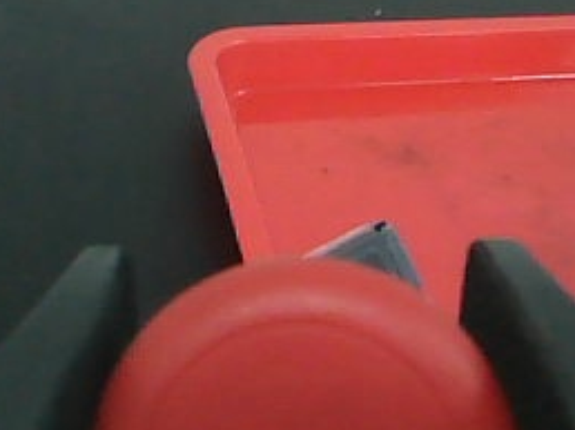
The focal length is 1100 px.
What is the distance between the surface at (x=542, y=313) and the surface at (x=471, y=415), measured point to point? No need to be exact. 16 millimeters
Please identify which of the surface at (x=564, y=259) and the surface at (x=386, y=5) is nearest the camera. The surface at (x=564, y=259)
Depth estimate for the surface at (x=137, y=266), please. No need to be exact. 498 millimeters
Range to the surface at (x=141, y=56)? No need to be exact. 630 millimeters
